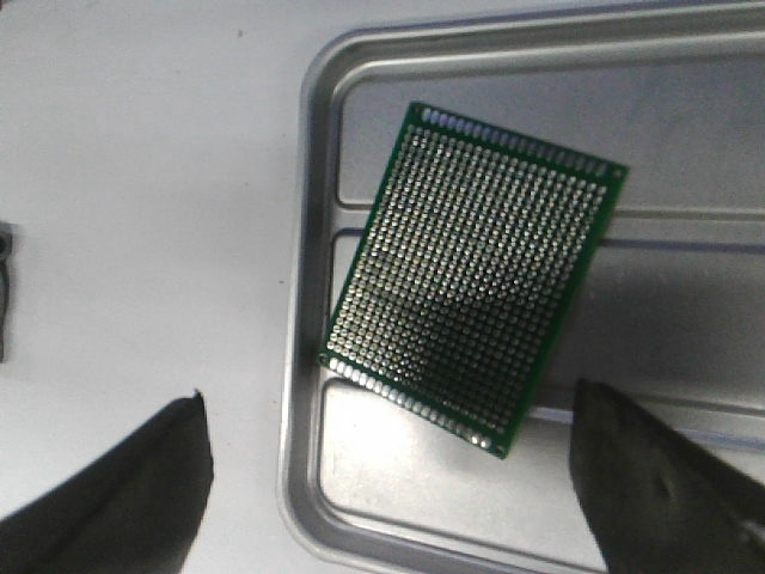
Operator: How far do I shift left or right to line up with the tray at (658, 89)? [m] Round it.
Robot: 0.06m to the right
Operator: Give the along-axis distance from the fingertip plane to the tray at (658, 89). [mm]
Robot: Approx. 55mm
